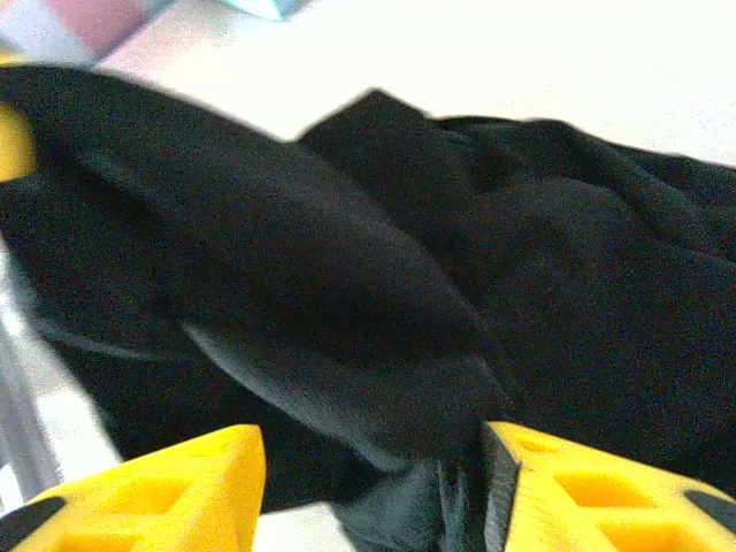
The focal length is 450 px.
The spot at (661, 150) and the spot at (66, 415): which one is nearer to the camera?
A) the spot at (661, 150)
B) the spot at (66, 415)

A

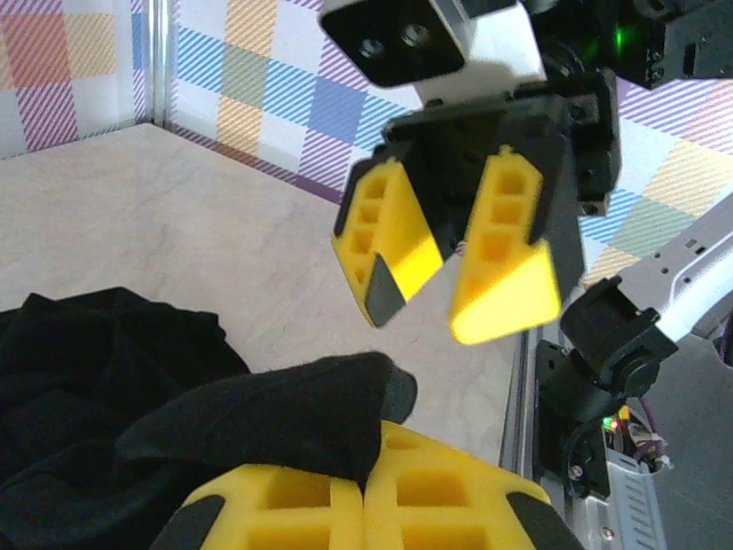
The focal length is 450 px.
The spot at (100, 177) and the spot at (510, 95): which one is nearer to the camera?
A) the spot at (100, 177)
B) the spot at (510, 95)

B

